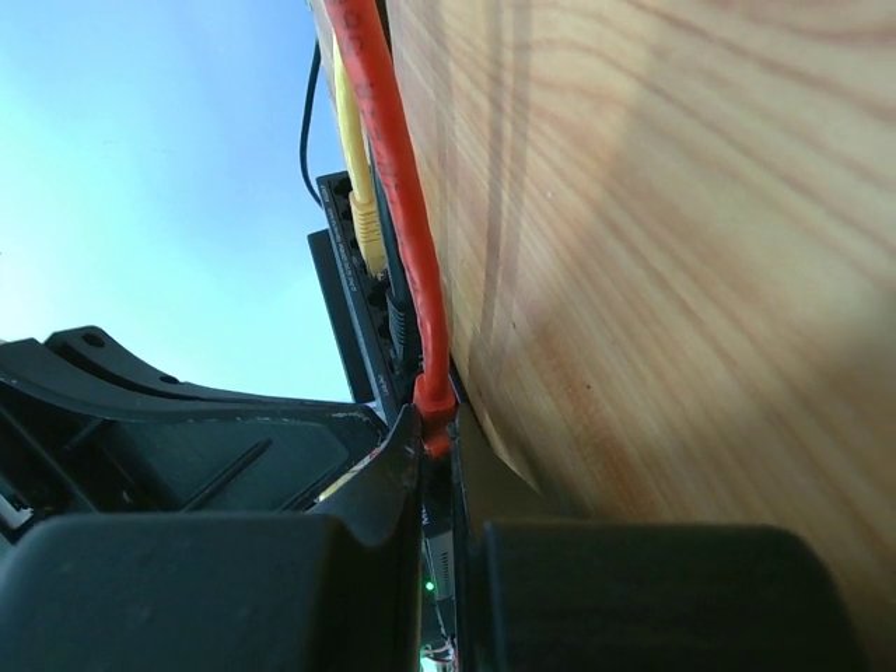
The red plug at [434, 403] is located 15mm from the end effector's fingertips.
